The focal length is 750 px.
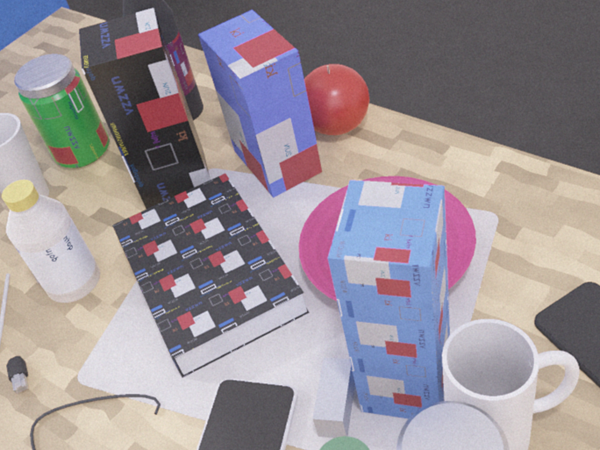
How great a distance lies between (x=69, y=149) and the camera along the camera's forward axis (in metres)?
0.90

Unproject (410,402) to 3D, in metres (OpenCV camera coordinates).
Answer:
(0.089, 0.144, 0.612)

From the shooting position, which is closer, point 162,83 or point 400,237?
point 400,237

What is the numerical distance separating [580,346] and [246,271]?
310 mm

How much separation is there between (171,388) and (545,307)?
1.146 feet

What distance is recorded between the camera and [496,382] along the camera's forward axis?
0.61m

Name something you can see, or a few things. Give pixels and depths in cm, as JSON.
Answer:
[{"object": "jar", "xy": [61, 110], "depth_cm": 86.2}, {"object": "box", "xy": [393, 293], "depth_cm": 50.6}, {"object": "mug", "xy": [502, 372], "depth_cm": 59.6}, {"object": "book", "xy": [209, 274], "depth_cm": 73.5}]

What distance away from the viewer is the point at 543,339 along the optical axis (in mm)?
665

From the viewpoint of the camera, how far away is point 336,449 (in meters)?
0.38

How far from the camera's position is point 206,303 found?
0.71 meters

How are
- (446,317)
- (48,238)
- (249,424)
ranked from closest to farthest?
(446,317) < (249,424) < (48,238)

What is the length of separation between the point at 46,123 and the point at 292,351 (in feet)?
1.34

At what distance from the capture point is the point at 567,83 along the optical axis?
2270 mm

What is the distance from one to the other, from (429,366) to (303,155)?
1.077 feet

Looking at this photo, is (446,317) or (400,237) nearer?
(400,237)

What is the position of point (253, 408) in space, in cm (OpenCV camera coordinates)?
(-4.0, 15.9, 65.7)

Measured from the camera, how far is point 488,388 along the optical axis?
2.038 feet

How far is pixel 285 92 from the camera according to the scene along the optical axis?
29.72 inches
